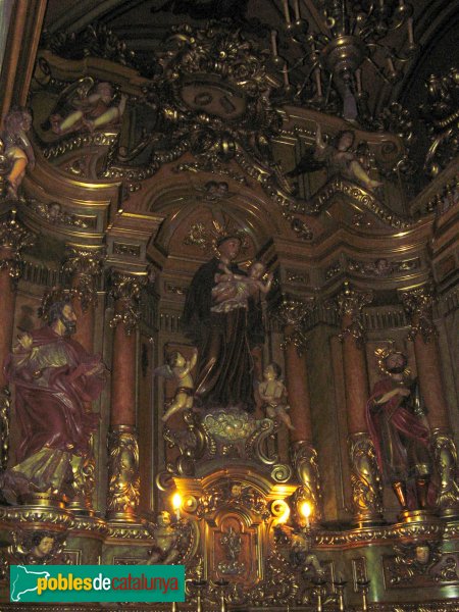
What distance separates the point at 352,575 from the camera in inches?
379

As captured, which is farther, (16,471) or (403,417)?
(403,417)

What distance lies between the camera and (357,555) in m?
9.64

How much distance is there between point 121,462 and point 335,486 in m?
2.87

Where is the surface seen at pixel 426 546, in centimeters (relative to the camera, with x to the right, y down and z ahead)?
(234, 285, 927)

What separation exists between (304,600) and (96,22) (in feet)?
28.9

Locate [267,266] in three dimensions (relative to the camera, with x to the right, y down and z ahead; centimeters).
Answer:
(57, -59, 1173)

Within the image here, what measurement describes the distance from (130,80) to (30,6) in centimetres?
419

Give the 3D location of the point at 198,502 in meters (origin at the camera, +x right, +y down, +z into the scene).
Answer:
(-0.37, 2.37, 9.41)

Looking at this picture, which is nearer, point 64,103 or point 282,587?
point 282,587

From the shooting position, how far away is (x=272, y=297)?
37.7 ft

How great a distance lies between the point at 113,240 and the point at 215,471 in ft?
11.1

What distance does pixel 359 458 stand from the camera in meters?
10.1

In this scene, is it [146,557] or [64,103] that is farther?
[64,103]

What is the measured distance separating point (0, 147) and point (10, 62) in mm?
1175

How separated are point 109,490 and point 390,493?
368 centimetres

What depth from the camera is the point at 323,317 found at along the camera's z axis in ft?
37.3

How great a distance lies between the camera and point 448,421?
33.6 feet

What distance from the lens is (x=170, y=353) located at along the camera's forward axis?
34.8ft

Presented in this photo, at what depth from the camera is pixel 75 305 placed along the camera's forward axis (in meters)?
9.84

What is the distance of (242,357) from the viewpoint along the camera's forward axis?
419 inches
